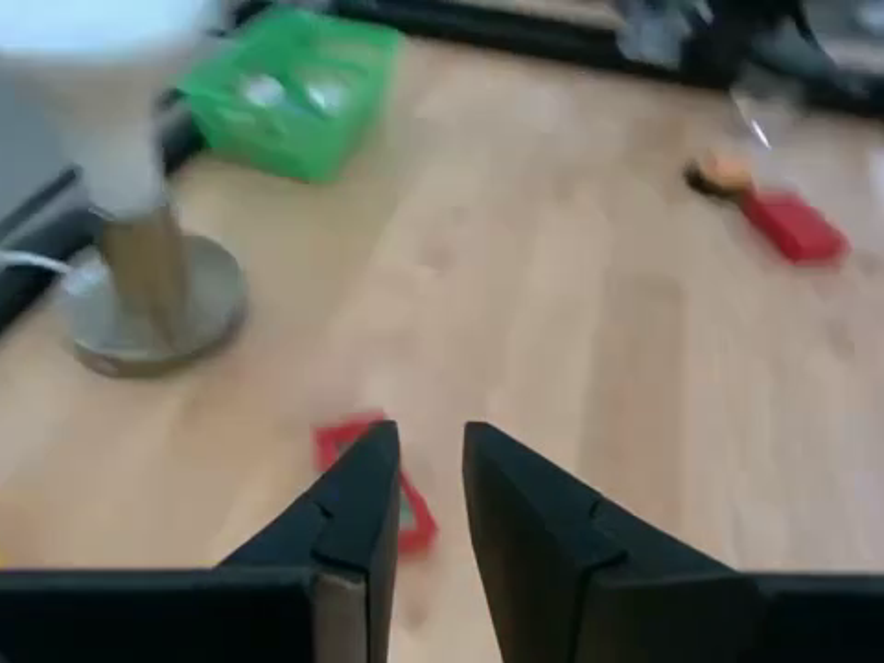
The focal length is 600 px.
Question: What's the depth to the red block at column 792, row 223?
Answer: About 0.384 meters.

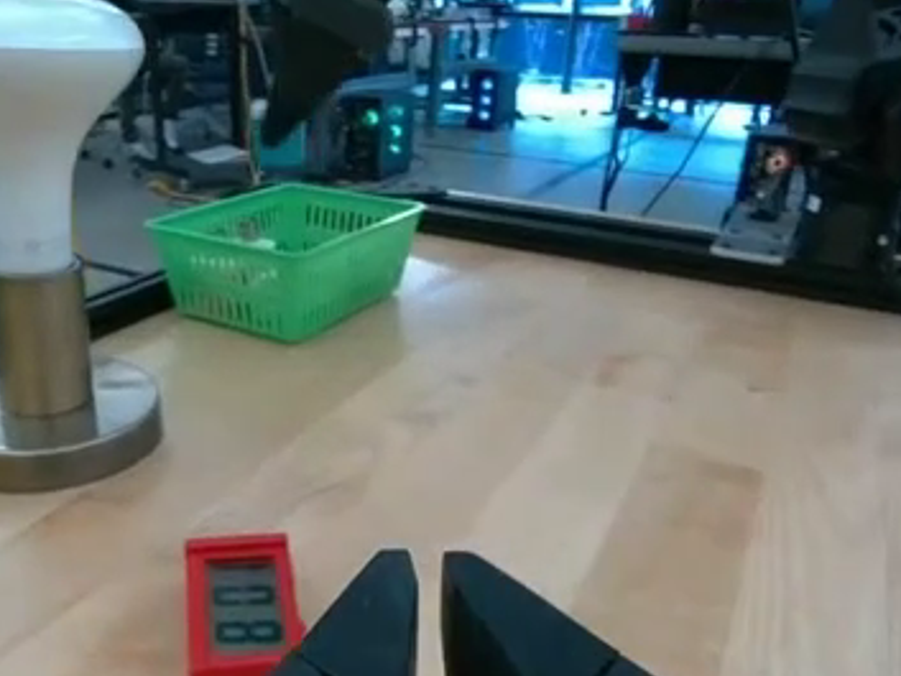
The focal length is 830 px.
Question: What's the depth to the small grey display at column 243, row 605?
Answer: About 0.250 meters.

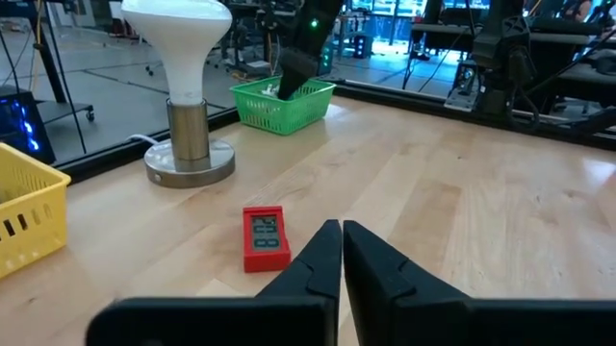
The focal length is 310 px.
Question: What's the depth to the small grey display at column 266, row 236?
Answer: About 0.243 meters.

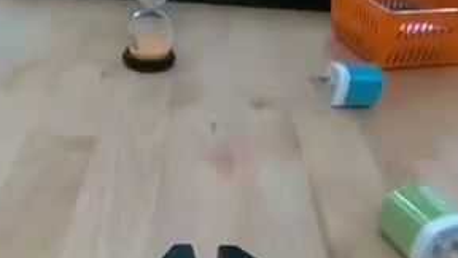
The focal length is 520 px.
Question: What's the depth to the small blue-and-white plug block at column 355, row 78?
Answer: About 0.380 meters.

